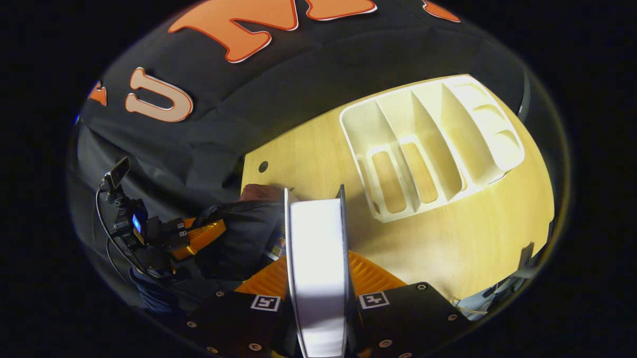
<question>Give the 3D distance separating the cream bookshelf at (428, 140) and the table at (449, 235).
A) 17 inches
B) 11 inches</question>
<answer>B</answer>
<question>From the camera, how far is the surface at (373, 179)?
A) 16 inches
B) 8 inches</question>
<answer>A</answer>
<question>Depth estimate for the table at (449, 235), please.
A) 21 inches
B) 41 inches
C) 11 inches
D) 78 inches</question>
<answer>C</answer>
<question>What's the distance from my viewpoint to the bag at (259, 192)?
A) 83 inches
B) 39 inches
C) 18 inches
D) 178 inches</question>
<answer>C</answer>
